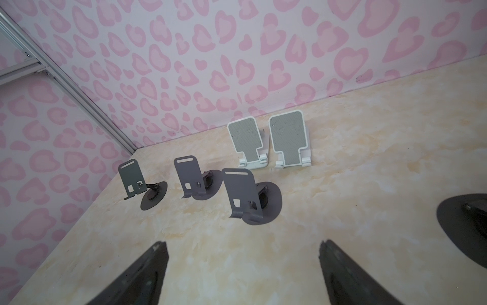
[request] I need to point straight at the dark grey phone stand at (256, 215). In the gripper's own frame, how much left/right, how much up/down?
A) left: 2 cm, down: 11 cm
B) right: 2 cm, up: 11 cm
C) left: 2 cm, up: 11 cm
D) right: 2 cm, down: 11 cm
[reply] D
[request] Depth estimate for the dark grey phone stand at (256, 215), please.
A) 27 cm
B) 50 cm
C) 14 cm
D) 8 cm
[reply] A
